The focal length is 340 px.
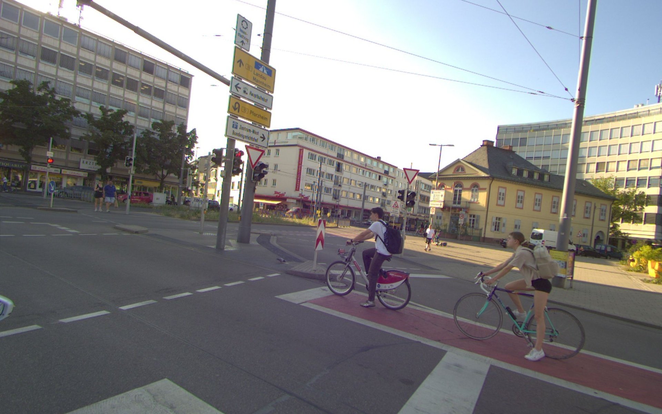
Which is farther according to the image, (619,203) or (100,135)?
(619,203)

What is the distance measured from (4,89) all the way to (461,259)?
48.5 m

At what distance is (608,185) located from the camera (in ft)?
194

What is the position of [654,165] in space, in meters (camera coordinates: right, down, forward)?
(58.06, -8.85, 61.41)

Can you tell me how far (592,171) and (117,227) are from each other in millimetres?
84981

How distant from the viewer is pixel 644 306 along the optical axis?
33.1ft

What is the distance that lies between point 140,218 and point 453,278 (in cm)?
1613

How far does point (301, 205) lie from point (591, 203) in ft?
159

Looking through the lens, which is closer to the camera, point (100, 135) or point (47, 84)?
point (47, 84)

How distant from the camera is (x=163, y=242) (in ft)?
36.5

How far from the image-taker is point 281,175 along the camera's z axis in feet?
211

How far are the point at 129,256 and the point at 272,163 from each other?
194ft

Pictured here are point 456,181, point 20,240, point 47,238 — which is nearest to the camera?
point 20,240

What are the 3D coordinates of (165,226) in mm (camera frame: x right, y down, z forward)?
(-8016, 481, 16298)

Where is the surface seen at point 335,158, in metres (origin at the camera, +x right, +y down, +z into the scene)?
(0.60, -11.63, 71.31)

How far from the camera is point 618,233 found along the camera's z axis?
183 ft

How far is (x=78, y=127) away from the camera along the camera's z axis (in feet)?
138

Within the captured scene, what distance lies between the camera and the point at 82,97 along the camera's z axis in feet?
138

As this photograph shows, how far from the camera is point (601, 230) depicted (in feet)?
182

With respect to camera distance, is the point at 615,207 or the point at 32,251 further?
the point at 615,207

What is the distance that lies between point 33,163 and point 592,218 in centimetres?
7707

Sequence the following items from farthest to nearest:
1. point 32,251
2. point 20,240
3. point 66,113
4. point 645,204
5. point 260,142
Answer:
point 645,204 > point 66,113 > point 260,142 > point 20,240 > point 32,251

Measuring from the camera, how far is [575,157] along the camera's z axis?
12.0m
